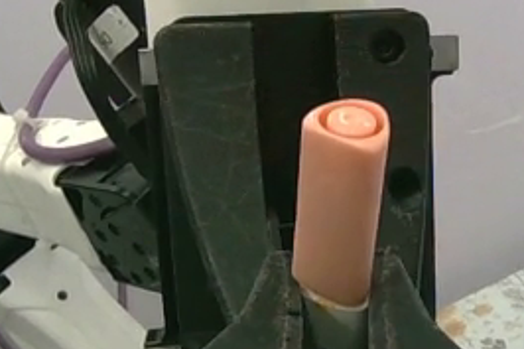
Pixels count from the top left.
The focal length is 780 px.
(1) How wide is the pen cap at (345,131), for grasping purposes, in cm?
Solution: 1.2cm
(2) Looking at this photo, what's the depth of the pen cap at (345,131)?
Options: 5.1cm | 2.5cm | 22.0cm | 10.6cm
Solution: 10.6cm
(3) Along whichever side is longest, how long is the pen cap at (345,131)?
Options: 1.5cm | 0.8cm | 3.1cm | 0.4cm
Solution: 3.1cm
